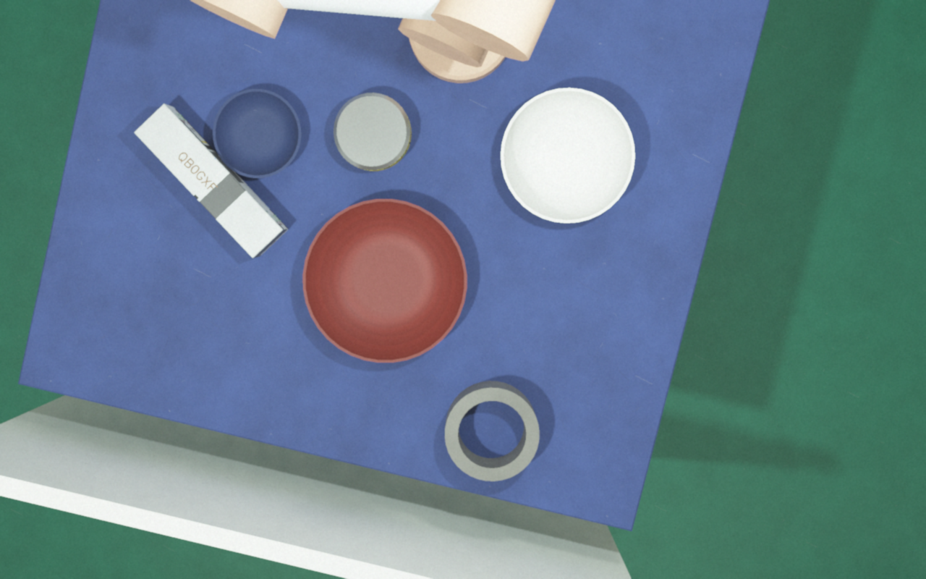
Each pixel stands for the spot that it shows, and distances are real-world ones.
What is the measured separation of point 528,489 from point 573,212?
0.326 metres

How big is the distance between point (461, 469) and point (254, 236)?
1.136 feet

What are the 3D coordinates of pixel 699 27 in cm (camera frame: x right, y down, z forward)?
(26.6, -29.5, 117.1)

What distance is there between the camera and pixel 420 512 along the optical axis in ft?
4.139

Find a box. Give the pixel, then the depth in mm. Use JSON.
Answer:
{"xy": [211, 180], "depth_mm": 1144}

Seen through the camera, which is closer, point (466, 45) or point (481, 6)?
point (481, 6)

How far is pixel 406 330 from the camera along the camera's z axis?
118.5 cm

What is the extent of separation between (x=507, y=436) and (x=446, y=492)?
21.5cm

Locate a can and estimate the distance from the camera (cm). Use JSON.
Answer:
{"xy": [372, 132], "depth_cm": 114.6}

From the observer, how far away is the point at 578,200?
3.847 ft

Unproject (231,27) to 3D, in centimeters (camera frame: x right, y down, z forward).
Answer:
(-26.2, -29.6, 117.3)

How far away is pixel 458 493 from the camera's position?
1.388m

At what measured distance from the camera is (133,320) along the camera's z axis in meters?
1.197

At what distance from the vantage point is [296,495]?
1.211 m

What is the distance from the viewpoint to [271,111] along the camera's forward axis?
3.850 ft

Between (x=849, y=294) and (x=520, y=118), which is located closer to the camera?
(x=520, y=118)

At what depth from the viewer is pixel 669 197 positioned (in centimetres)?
118.5

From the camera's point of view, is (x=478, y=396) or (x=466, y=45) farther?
(x=478, y=396)

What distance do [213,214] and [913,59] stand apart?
1363mm
